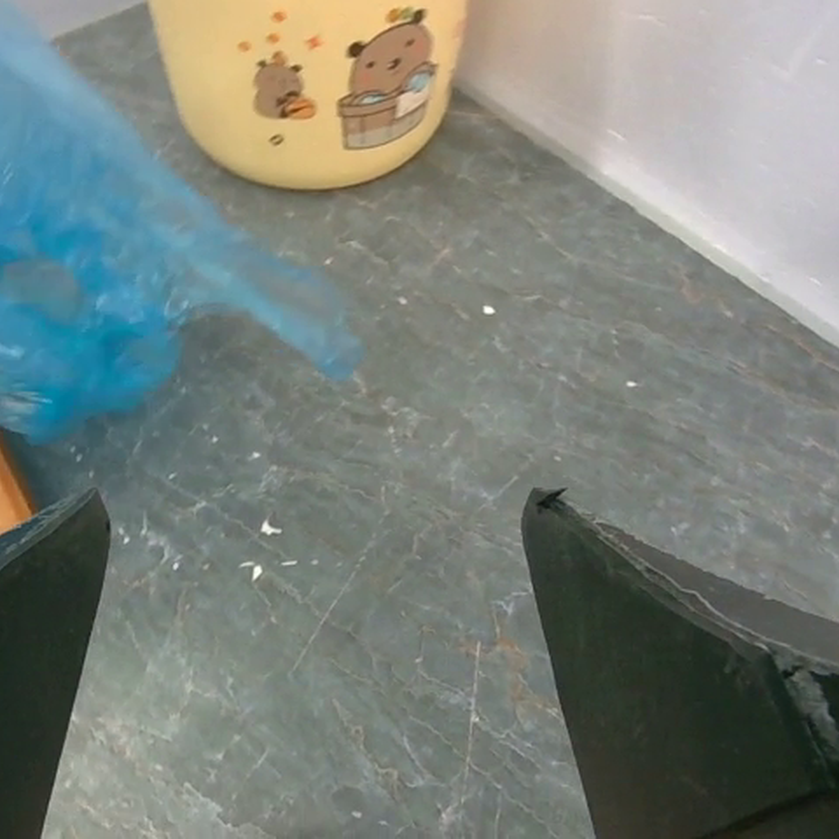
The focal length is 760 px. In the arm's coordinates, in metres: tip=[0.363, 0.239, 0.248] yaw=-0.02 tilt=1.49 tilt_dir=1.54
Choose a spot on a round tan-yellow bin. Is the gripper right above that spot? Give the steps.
Round tan-yellow bin: pixel (312, 79)
Spot straight below the gripper: (310, 751)
Error right in the picture ≈ -0.001 m
Error up in the picture ≈ 0.357 m
Picture right, in the arm's axes = (cos(yaw), sin(yaw)) = (cos(-0.02), sin(-0.02)) = (1.000, -0.020)
Picture up, in the arm's axes = (-sin(yaw), cos(yaw)) = (0.020, 1.000)
Move = error right × picture right + error up × picture up = -0.001 × (1.000, -0.020) + 0.357 × (0.020, 1.000) = (0.006, 0.357) m
New position = tip + move = (0.363, 0.239) + (0.006, 0.357) = (0.369, 0.596) m
Distance to move = √(0.006² + 0.357²) = 0.357 m
Lined up (within 0.02 m)? 0.357 ≥ 0.02, so no
